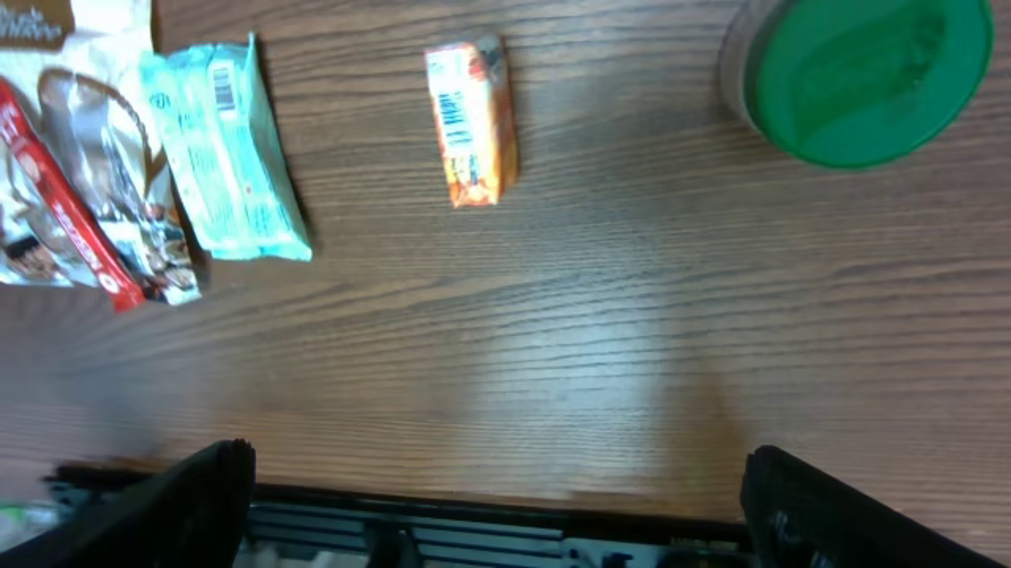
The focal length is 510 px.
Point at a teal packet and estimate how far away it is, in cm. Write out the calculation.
Location: (206, 92)
Edges: (194, 47), (251, 258)
Span in pixels = sqrt((251 - 194)^2 + (258 - 47)^2) = 219 px
Actual span ≈ 12.6 cm
Depth = focal length * actual span / span in pixels = 510 * 12.6 / 219 = 29.3 cm
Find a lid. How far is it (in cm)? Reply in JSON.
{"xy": [864, 65], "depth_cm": 15.8}
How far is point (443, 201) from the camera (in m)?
0.308
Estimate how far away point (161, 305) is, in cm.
40.4
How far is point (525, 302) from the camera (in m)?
0.325
